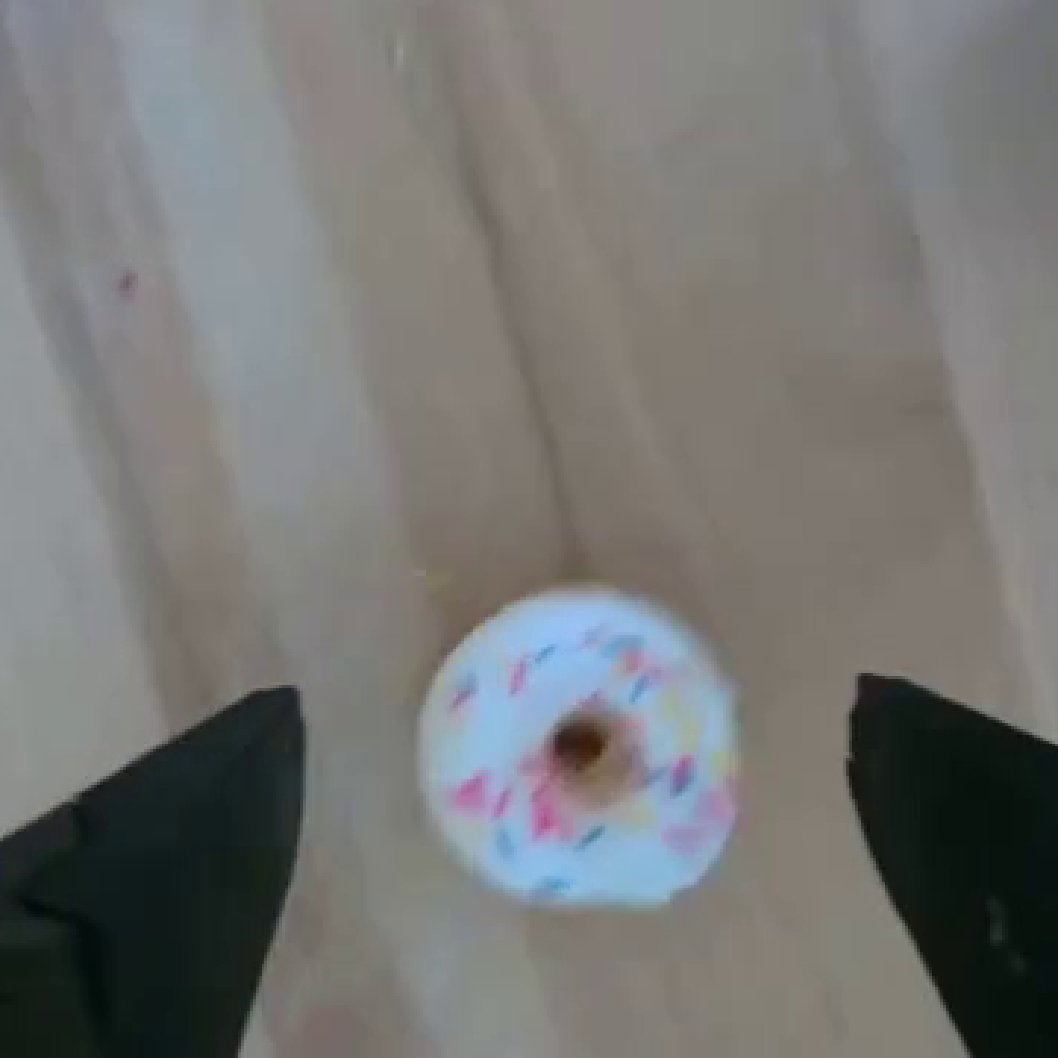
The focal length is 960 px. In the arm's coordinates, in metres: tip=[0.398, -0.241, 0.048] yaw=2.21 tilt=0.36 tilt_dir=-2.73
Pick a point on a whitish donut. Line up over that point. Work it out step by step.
Whitish donut: at (583, 747)
Where the gripper would land: (534, 669)
Error right in the picture: about 0.009 m
Error up in the picture: about -0.013 m
Picture right, in the arm's axes = (cos(yaw), sin(yaw)) = (cos(2.21), sin(2.21)) = (-0.597, 0.803)
Picture up, in the arm's axes = (-sin(yaw), cos(yaw)) = (-0.803, -0.597)
Move = error right * picture right + error up * picture up = 0.009 * (-0.597, 0.803) + (-0.013) * (-0.803, -0.597) = (0.005, 0.015) m
Goal = tip + move = (0.398, -0.241) + (0.005, 0.015) = (0.403, -0.226) m
Distance to move = sqrt(0.005^2 + 0.015^2) = 0.016 m
Lined up to begin with (within 0.02 m)? 0.016 < 0.02, so yes
